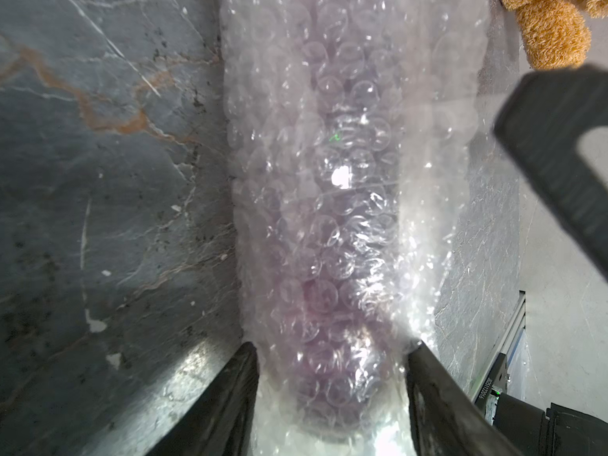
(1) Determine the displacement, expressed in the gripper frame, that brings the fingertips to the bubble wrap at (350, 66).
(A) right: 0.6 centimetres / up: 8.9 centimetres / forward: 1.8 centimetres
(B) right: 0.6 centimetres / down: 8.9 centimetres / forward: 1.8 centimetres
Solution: A
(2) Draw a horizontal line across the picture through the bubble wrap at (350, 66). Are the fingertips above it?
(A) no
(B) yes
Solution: A
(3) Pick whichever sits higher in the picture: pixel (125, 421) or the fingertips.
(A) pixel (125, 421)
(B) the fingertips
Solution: B
